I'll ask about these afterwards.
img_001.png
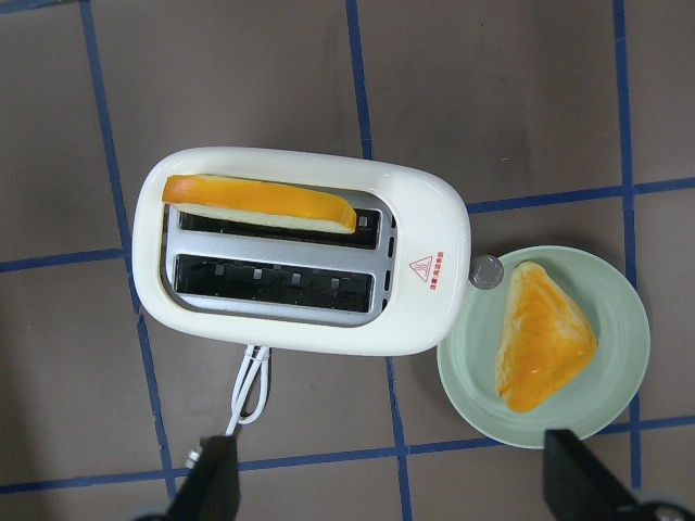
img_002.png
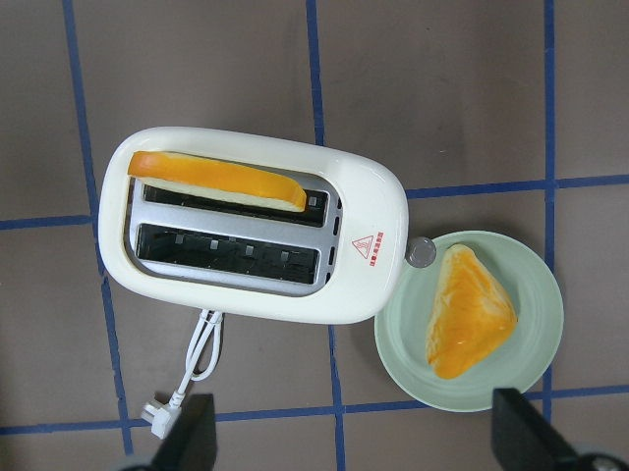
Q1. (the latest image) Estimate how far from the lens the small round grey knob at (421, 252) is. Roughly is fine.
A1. ~35 cm

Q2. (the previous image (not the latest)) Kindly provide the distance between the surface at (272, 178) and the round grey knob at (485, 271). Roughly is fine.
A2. ~16 cm

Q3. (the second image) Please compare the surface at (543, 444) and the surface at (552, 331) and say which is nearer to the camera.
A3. The surface at (543, 444)

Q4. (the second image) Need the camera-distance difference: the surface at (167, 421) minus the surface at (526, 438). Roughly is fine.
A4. ~37 cm

